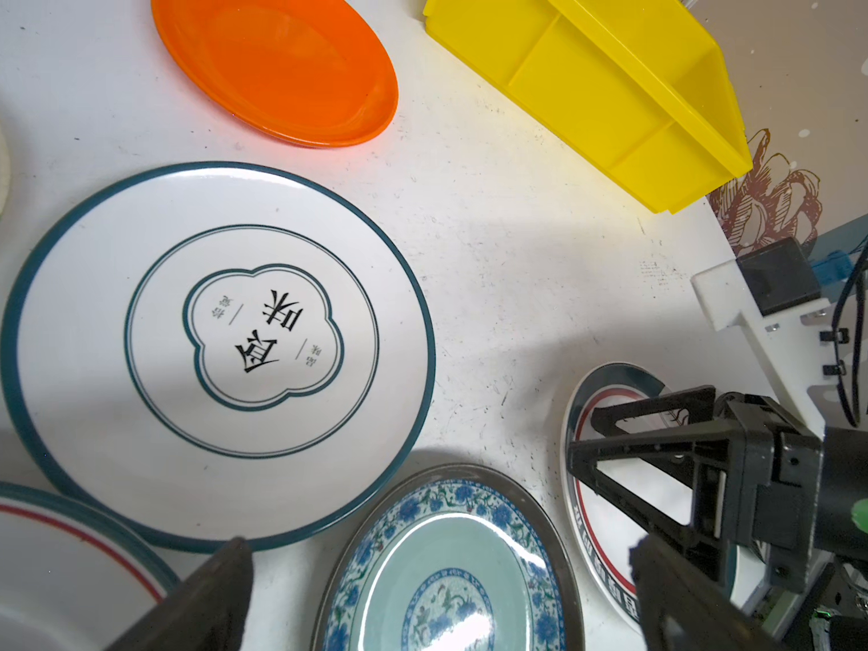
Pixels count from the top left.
> To aim straight at the blue-patterned plate at pixel (x=452, y=603), how far up or down in the end effector's frame should the gripper travel?
down: 12 cm
> Left or right of the gripper: the white dark-rimmed plate at pixel (x=220, y=348)?
left
> Before grasping the yellow plastic bin at pixel (x=612, y=70), what lateral and vertical alignment move is needed?
right: 16 cm, up: 13 cm
